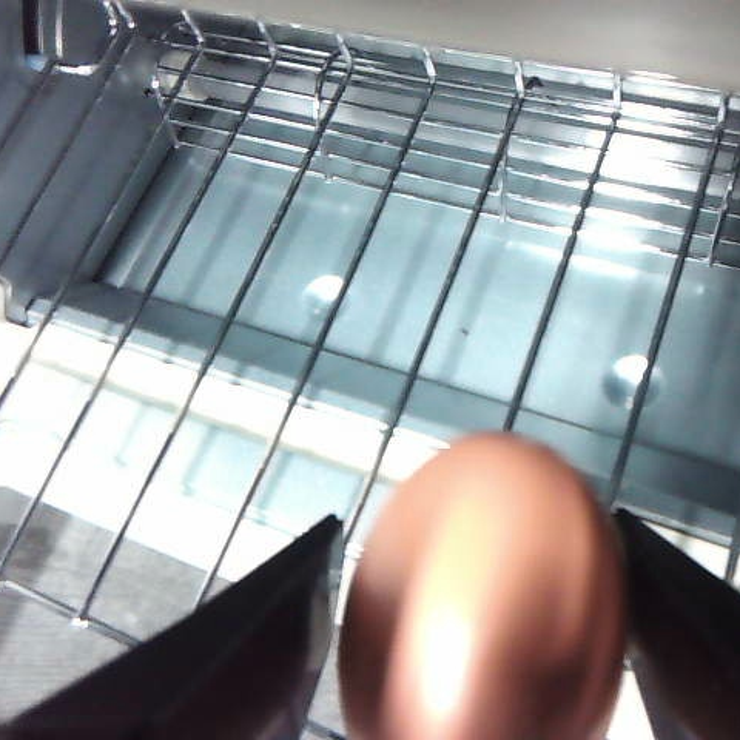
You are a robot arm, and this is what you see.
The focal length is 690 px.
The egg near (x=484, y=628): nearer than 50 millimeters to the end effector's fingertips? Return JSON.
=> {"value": true}
